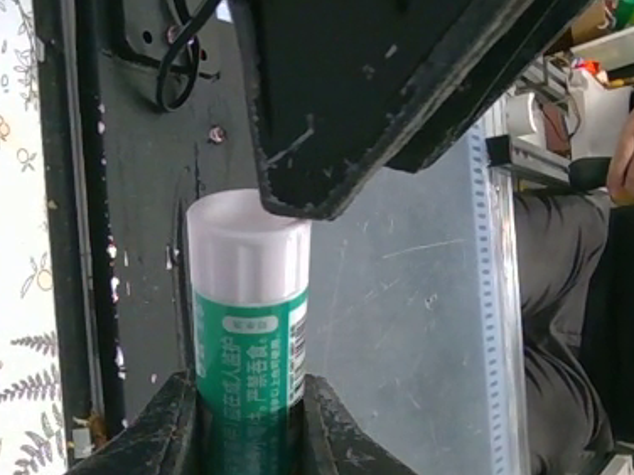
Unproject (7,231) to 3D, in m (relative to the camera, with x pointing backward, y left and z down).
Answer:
(-0.284, 0.125, -0.002)

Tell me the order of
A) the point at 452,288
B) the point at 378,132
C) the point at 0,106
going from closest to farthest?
the point at 378,132 < the point at 0,106 < the point at 452,288

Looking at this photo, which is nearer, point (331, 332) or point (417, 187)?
point (331, 332)

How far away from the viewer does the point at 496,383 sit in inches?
28.62

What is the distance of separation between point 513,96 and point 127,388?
2.148 feet

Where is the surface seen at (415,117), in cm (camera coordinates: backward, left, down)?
(-9.9, -1.3, -1.6)

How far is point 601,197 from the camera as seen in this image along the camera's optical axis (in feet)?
3.546

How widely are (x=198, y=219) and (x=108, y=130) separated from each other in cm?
24.2

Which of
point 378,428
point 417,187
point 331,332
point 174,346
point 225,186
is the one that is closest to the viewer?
point 174,346

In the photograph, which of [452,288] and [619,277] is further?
[619,277]

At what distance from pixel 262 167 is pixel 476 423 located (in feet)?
2.021

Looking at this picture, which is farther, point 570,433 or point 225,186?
point 570,433

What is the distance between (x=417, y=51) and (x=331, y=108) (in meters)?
0.014

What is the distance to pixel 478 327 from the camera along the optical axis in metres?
0.699

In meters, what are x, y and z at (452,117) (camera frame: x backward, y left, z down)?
(-0.134, -0.024, -0.021)

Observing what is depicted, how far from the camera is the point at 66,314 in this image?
30.7 cm

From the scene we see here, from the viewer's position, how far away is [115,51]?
343 mm

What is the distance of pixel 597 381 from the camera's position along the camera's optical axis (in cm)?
105.1

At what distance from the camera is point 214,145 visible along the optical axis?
15.61 inches

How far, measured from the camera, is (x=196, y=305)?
0.116 metres

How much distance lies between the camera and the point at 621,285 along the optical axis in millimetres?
1038

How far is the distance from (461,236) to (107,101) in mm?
423

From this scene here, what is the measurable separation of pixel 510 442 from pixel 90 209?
0.566m
